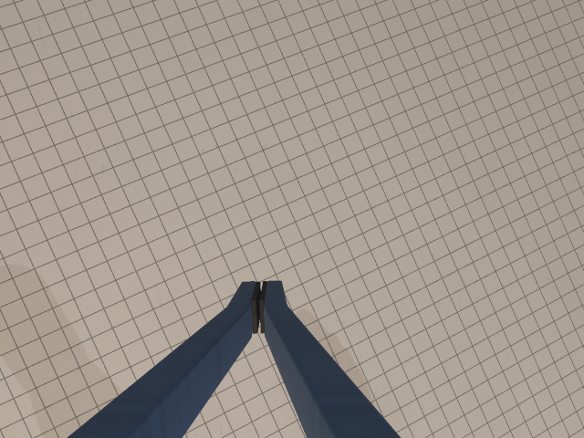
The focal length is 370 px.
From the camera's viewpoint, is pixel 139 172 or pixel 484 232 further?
pixel 484 232

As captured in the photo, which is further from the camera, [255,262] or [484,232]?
[484,232]

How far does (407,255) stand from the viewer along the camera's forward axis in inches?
9.50

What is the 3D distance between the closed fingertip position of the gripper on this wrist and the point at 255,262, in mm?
94

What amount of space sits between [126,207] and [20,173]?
0.200 ft

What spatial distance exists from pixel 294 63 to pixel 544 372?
0.266 metres

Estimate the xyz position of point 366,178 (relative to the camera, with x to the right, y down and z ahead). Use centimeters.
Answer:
(4.8, -2.6, 24.0)

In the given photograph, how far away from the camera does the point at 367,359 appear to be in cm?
23.4

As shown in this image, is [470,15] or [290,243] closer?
[290,243]

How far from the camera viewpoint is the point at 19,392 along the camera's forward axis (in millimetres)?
205

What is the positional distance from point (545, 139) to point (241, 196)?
0.216m

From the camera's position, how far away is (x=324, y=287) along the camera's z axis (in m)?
0.232

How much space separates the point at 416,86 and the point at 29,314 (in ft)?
0.903

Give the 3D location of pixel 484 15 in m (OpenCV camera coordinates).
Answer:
(0.135, -0.143, 0.259)

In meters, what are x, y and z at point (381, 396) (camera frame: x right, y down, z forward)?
(0.057, 0.112, 0.234)

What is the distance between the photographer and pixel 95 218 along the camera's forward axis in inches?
8.50

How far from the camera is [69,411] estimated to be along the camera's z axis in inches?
8.20

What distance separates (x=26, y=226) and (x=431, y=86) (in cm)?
26.6

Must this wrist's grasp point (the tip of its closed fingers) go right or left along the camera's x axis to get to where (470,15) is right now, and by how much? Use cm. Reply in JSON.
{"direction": "right", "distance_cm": 13.5}

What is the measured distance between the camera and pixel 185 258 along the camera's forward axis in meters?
0.222

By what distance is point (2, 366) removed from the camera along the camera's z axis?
0.205 metres

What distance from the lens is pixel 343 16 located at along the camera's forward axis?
244mm

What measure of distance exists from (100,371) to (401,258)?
194 mm

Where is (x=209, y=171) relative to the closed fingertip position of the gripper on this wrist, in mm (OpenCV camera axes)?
(-40, -57, 92)
